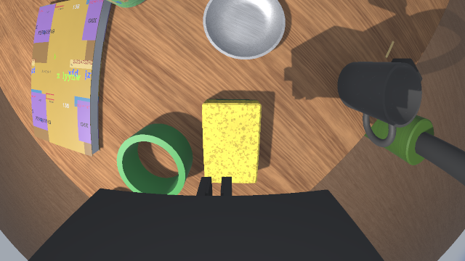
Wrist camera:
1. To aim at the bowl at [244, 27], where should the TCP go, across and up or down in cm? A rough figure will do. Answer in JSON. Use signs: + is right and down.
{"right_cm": 3, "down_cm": -14}
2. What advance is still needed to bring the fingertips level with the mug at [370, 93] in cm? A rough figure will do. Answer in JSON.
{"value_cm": 6}
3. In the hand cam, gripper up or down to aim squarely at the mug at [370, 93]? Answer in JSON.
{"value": "up"}
